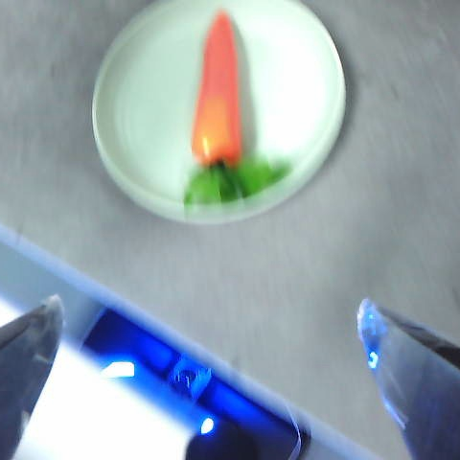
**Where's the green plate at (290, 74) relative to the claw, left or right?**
Looks like right.

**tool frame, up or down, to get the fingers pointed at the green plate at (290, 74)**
Move the gripper up.

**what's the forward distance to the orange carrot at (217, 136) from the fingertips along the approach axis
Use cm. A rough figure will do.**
20 cm from the fingertips.

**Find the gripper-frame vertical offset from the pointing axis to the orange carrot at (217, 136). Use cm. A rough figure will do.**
You'd move 2 cm up.

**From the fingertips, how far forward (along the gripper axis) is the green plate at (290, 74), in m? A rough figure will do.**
Roughly 0.25 m.

